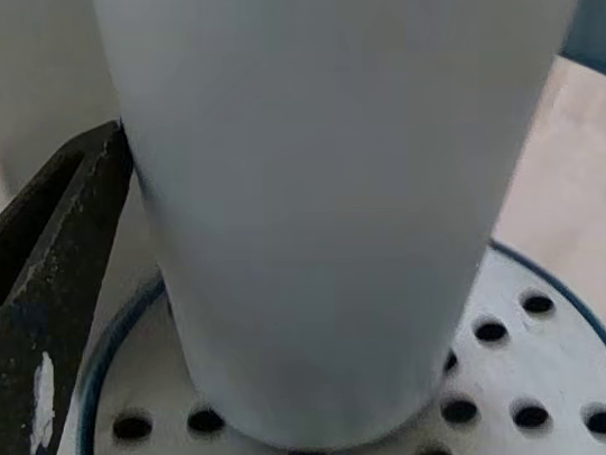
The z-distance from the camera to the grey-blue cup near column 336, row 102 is nine centimetres.
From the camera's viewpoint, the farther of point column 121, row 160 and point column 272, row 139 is point column 121, row 160.
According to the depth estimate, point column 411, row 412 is seventeen centimetres from the camera.
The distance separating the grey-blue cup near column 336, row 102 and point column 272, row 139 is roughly one centimetre.
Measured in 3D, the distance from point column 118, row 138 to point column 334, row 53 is six centimetres.
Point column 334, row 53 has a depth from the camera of nine centimetres.
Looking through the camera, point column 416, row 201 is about eleven centimetres away.
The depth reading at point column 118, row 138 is thirteen centimetres.
